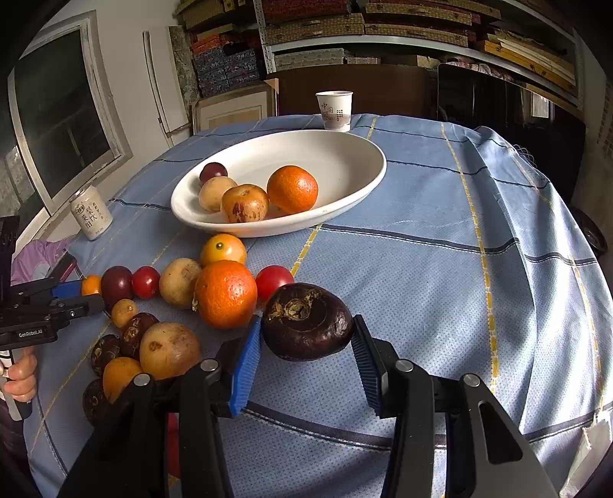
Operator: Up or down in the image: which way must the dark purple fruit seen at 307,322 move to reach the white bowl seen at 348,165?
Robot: up
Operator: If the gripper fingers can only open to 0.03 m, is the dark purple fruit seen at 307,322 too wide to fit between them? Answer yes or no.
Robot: yes
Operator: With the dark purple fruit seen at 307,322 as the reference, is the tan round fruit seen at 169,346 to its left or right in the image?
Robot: left
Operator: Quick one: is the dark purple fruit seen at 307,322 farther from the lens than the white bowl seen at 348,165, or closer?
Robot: closer
